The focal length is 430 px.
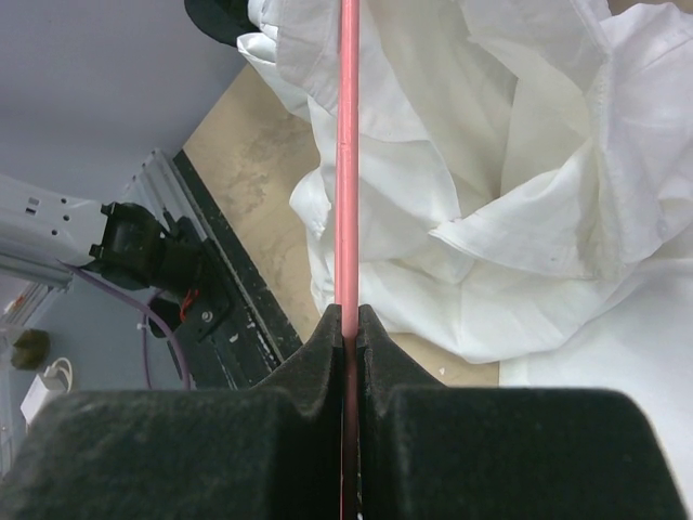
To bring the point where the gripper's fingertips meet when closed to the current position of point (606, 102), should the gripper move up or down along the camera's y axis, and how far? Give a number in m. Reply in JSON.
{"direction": "up", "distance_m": 0.095}

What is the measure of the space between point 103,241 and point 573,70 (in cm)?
44.2

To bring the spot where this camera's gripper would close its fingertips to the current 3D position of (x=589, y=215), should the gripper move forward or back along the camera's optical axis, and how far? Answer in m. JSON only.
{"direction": "forward", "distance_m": 0.094}

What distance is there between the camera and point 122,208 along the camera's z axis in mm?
460

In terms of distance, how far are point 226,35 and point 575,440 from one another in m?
0.38

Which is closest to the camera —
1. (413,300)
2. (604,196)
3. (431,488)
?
(431,488)

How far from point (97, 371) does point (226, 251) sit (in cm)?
28.6

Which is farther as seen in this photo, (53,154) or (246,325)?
(53,154)

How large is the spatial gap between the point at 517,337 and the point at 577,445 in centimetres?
30.5

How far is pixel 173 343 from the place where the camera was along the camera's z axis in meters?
0.55

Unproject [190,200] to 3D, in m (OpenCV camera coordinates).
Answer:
(-0.252, -0.100, 0.653)

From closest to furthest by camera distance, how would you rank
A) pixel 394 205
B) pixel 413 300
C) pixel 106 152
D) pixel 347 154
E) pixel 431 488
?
pixel 431 488 < pixel 347 154 < pixel 394 205 < pixel 413 300 < pixel 106 152

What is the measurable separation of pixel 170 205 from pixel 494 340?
551mm

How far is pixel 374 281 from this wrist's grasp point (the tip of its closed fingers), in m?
0.23

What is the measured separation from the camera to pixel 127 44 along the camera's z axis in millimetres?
615

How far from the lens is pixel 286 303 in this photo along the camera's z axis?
1.592ft

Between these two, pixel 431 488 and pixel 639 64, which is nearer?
pixel 431 488

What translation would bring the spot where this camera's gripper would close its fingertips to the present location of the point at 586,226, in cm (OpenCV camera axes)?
(13.9, -3.9, 10.1)

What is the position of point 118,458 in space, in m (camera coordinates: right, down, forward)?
(-0.017, 0.014, 0.031)

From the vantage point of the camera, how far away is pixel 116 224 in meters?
0.45

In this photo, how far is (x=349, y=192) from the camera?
11.3 centimetres

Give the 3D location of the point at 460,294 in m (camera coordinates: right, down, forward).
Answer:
(0.095, 0.025, 0.376)

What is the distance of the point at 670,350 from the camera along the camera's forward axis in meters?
0.28

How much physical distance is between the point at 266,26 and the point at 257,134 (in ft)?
1.04

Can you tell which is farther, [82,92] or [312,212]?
[82,92]

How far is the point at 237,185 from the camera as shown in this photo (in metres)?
0.60

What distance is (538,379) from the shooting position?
320 millimetres
